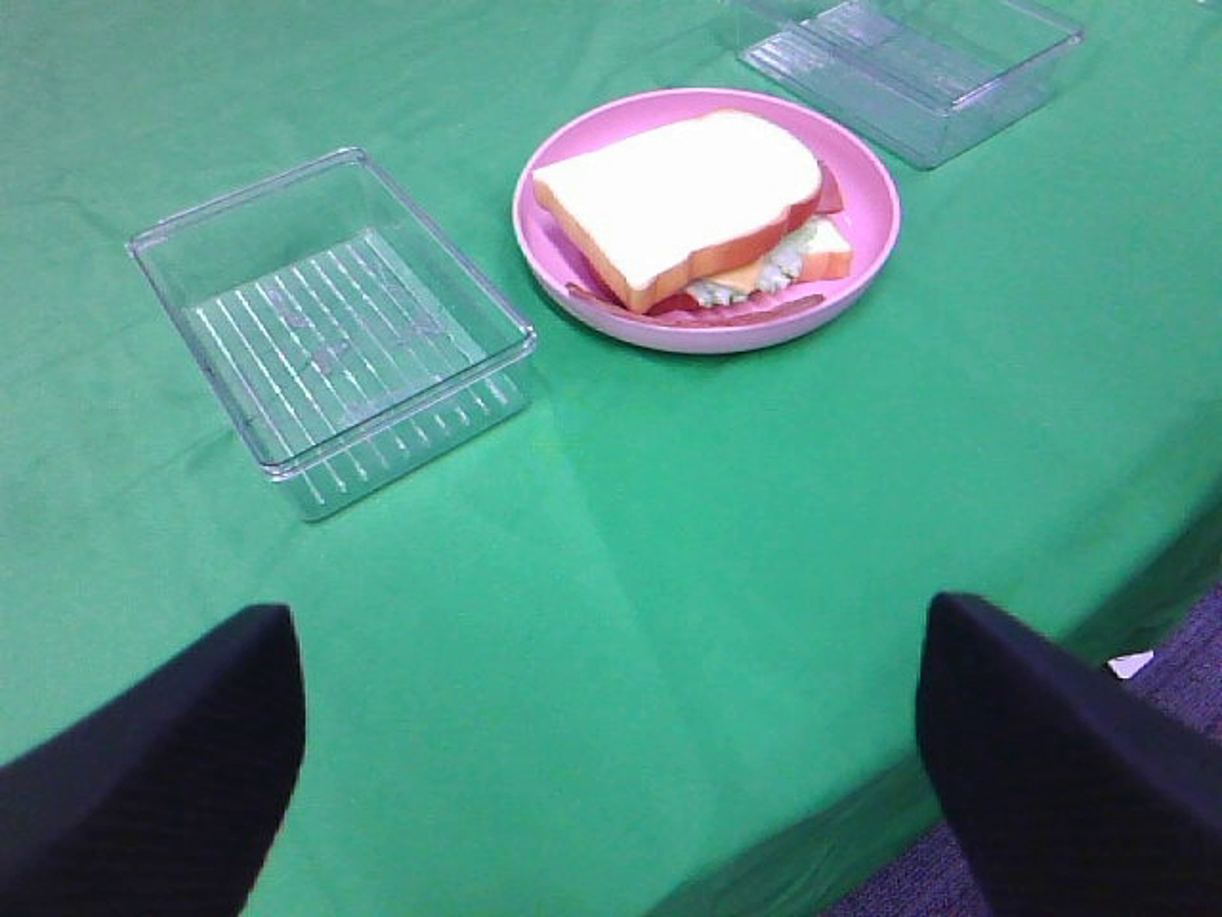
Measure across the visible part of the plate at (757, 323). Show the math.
Real size: about 20.6 cm
Edges: (514, 220), (900, 220)
Apparent size = 900 - 514 = 386 px
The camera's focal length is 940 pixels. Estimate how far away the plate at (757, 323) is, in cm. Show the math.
Distance = focal length * real size / apparent size = 940 * 20.6 / 386 = 50.2 cm
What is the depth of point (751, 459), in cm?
44.2
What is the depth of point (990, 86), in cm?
55.0
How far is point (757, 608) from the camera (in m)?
0.393
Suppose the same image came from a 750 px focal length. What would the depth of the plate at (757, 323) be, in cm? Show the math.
Distance = focal length * real size / apparent size = 750 * 20.6 / 386 = 40.0 cm
